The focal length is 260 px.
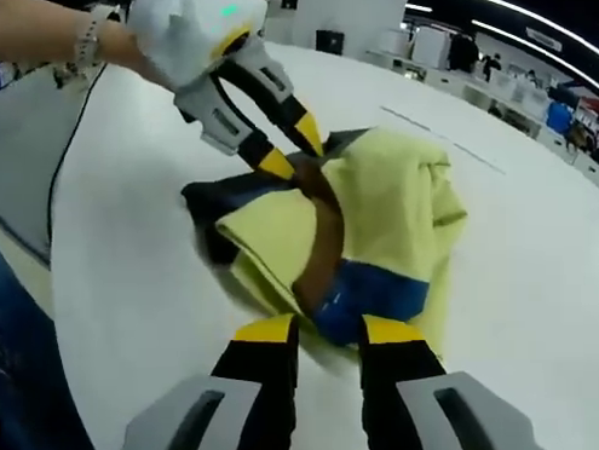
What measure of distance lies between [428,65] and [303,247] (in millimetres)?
2540

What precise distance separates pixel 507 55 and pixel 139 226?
653.3cm

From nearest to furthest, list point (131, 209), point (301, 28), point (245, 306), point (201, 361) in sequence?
point (201, 361) → point (245, 306) → point (131, 209) → point (301, 28)

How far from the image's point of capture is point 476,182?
0.960 feet

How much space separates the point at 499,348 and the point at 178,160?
350mm

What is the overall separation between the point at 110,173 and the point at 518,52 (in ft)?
21.550

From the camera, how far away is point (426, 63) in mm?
1835

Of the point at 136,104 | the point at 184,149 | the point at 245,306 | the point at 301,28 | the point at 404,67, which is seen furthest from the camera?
the point at 301,28

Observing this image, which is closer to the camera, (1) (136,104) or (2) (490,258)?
(2) (490,258)

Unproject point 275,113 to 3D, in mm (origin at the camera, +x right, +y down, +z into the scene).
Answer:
(-22, -93, 200)

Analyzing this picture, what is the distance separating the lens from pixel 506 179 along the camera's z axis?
0.314 meters

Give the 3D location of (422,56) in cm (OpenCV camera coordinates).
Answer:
(112.8, -158.5, 181.6)

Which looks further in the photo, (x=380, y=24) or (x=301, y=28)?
(x=301, y=28)

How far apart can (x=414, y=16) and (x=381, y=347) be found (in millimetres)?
6445

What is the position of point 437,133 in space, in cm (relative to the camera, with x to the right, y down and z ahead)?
(25.7, -17.0, 40.8)

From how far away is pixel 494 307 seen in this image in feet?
0.497

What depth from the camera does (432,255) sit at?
0.131 metres

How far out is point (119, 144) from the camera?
0.283m

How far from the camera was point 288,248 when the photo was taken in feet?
0.503

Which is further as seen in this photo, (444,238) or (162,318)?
(444,238)

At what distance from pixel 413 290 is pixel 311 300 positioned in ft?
0.174

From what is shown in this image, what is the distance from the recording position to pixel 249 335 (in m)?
0.097

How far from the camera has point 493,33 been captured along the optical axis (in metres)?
3.194
